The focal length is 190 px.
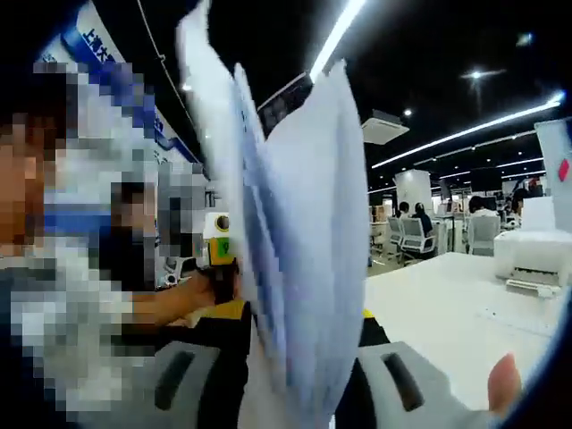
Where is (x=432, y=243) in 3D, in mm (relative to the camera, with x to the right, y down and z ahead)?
(2378, 430, 2395)

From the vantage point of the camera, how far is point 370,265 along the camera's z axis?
10.827 feet

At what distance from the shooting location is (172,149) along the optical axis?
2521 millimetres

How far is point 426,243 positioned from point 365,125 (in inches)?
87.97

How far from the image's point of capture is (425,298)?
0.386 meters

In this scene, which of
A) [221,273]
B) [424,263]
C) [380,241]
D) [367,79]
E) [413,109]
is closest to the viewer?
[221,273]

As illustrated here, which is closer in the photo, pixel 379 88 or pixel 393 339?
pixel 393 339

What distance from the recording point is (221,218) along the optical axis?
273mm

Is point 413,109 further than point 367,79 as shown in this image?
Yes

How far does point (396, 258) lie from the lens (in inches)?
137.23

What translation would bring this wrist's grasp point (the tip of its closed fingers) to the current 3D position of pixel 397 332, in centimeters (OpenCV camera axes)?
(21.4, 18.2, 15.5)

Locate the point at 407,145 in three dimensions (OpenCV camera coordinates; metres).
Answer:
(2.969, -1.788, 3.723)

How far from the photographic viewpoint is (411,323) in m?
0.301

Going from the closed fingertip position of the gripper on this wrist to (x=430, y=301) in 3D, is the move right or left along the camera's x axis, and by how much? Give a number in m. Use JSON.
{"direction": "right", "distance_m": 0.380}

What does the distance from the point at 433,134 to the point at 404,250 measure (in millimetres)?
2755

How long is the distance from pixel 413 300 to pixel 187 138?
12.911 ft

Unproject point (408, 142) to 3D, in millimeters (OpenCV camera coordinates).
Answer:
(2926, -1801, 3574)

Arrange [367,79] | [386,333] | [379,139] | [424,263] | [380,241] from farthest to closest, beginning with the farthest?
[380,241] → [379,139] → [367,79] → [424,263] → [386,333]

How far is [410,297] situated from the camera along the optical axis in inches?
16.72

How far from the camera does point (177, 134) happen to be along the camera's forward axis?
270.3cm

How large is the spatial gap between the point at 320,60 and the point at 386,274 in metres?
1.982

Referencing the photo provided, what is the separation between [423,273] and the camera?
0.590 meters

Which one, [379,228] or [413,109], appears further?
[379,228]

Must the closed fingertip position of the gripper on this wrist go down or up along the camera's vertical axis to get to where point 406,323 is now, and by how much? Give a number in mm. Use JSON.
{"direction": "down", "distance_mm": 180}

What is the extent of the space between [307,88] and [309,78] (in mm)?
53

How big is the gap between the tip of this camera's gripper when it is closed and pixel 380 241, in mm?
4930

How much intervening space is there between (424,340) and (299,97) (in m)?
0.892
